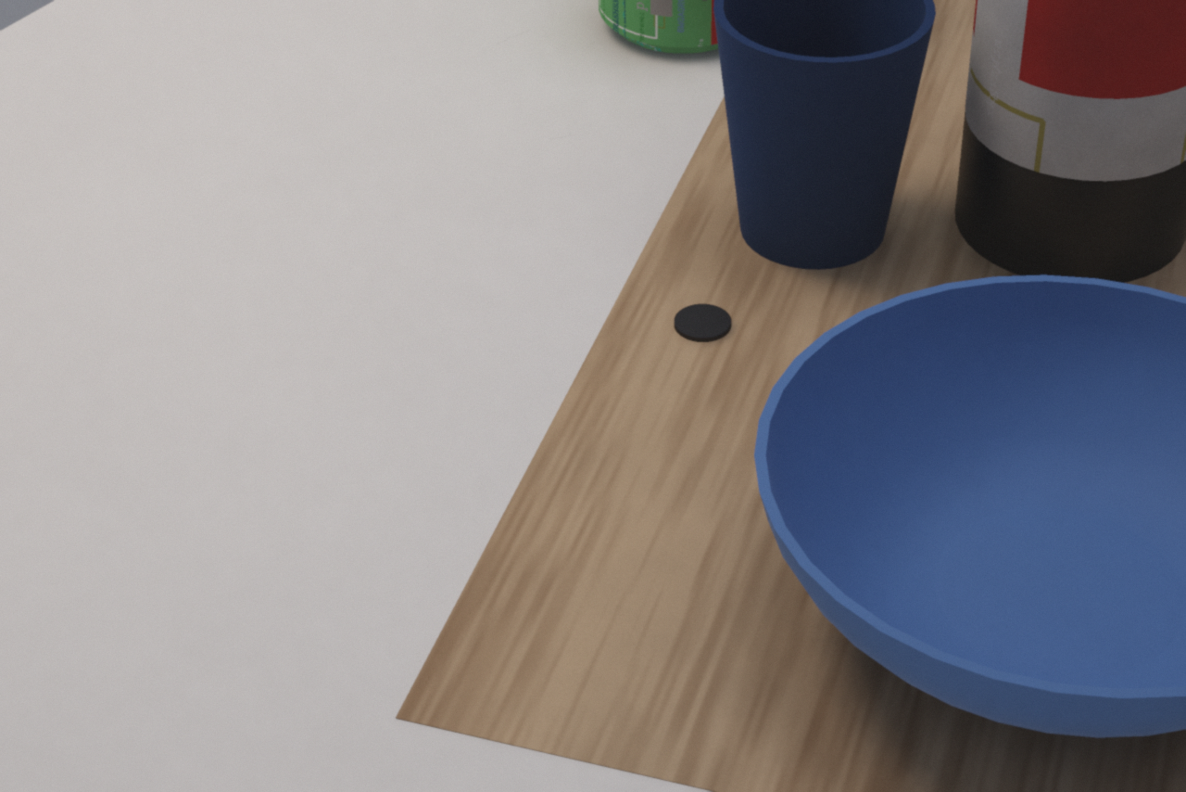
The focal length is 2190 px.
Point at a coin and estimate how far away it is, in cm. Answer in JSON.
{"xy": [702, 323], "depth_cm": 68.7}
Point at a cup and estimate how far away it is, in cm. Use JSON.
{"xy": [819, 120], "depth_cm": 66.9}
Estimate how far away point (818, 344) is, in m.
0.601
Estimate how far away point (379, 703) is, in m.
0.565
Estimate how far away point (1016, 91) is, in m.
0.672
